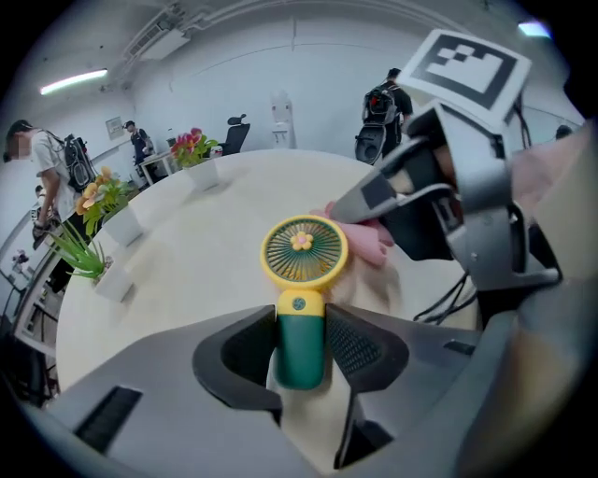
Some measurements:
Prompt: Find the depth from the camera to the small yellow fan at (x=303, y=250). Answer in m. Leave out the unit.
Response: 0.114

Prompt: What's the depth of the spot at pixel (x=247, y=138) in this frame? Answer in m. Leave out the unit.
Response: 2.301

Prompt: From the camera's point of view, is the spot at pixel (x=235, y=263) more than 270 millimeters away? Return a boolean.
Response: False

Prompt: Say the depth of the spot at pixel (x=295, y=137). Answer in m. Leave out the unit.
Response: 2.216

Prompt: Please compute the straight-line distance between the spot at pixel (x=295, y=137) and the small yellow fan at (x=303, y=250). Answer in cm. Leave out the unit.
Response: 275.5

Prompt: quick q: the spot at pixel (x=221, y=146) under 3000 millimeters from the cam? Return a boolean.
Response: True

